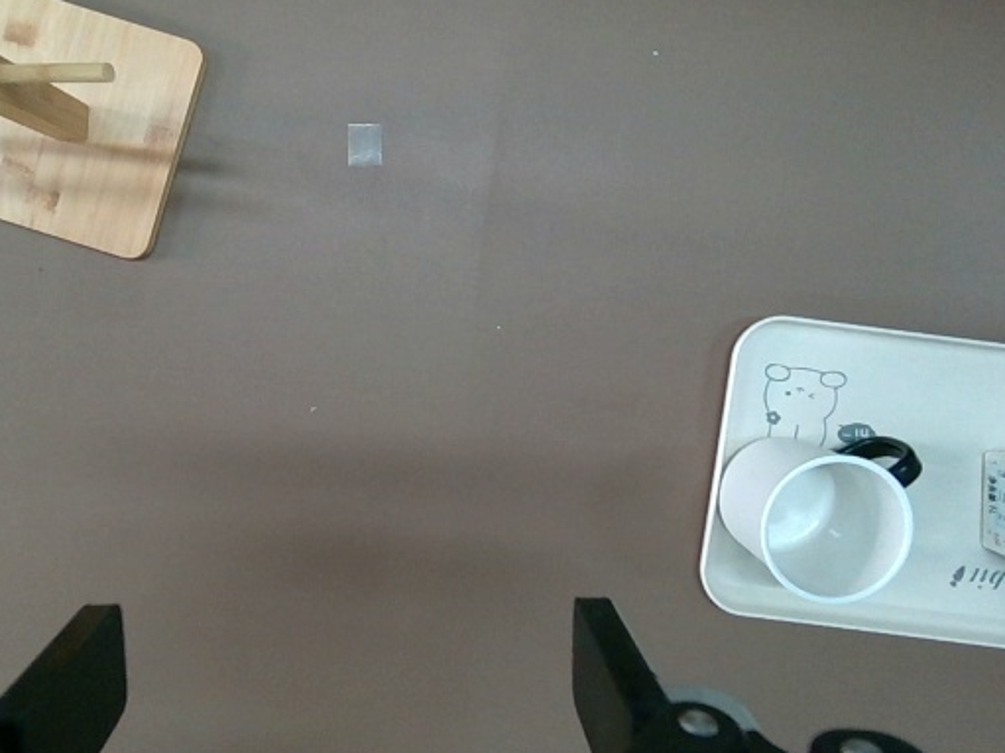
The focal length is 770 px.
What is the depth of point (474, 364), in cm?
54.9
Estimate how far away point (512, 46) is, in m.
0.54
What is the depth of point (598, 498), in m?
0.55
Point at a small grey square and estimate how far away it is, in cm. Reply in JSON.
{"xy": [362, 134], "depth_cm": 54.2}
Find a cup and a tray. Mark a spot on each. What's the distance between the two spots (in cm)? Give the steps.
Cup: pixel (821, 514), depth ~ 55.3 cm
Tray: pixel (931, 392), depth ~ 54.7 cm
Gap across the image ~ 11.8 cm
Depth gap = 55.3 - 54.7 = 0.6 cm
Straight-line distance = sqrt(gap across the image**2 + depth gap**2) = sqrt(11.8**2 + 0.6**2) = 11.8 cm
